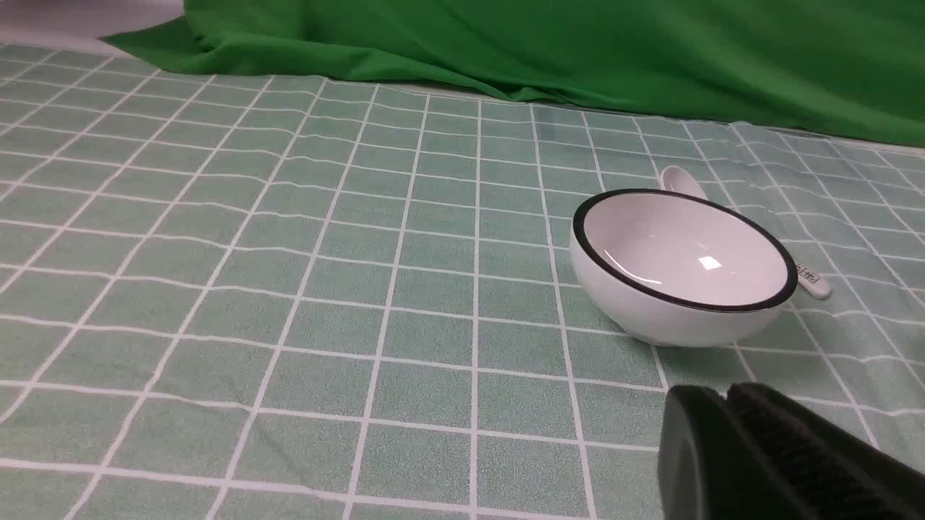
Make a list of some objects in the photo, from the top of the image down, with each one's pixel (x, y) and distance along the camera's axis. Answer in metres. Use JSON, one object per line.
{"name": "green cloth", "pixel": [855, 68], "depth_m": 0.611}
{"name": "white spoon", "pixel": [675, 178], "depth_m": 0.463}
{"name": "white bowl", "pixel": [668, 268], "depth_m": 0.366}

